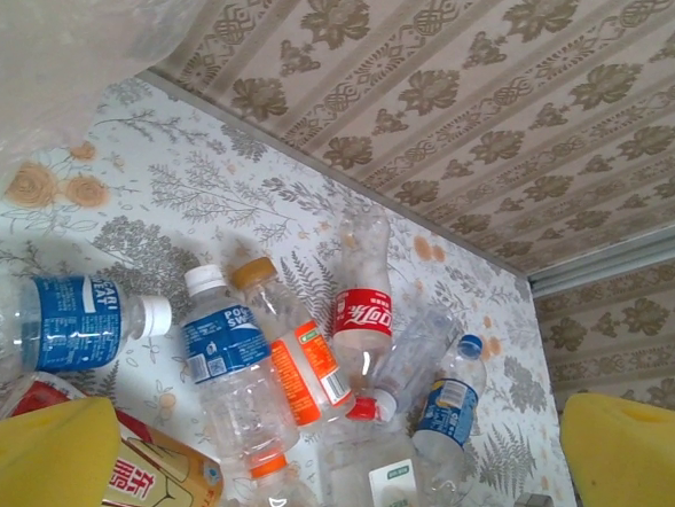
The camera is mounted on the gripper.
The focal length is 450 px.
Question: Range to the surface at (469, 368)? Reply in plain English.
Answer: Its depth is about 57 centimetres.

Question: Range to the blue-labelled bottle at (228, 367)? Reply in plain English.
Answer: Its depth is about 33 centimetres.

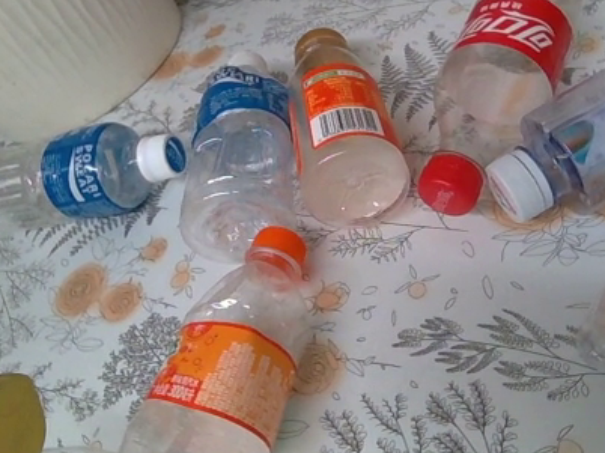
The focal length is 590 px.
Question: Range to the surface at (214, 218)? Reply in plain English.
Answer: Its depth is about 32 centimetres.

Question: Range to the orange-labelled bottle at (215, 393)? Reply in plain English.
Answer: Its depth is about 25 centimetres.

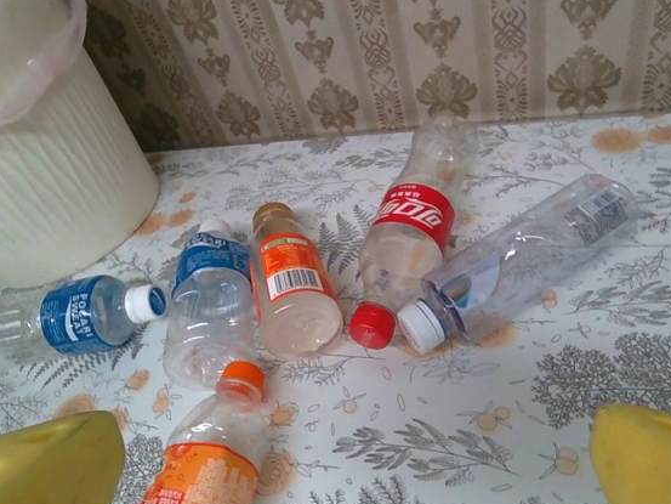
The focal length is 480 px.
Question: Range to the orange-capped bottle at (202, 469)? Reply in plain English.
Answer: Its depth is about 26 centimetres.

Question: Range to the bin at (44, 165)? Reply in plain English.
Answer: Its depth is about 45 centimetres.

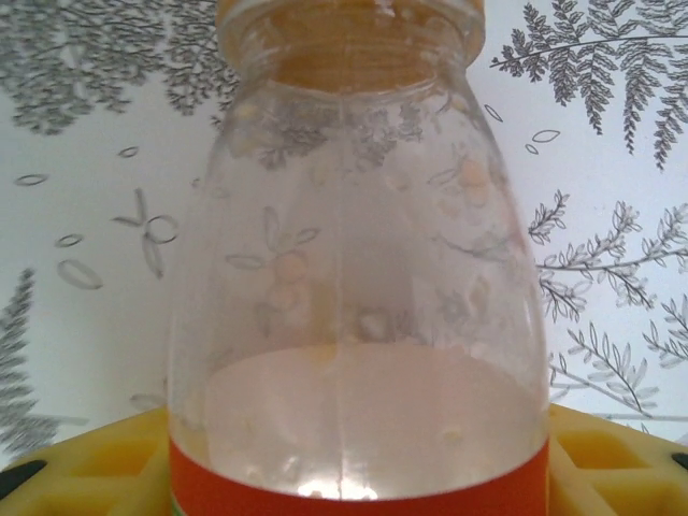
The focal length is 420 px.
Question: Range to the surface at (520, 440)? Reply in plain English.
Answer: Its depth is about 7 centimetres.

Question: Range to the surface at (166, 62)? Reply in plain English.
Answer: Its depth is about 10 centimetres.

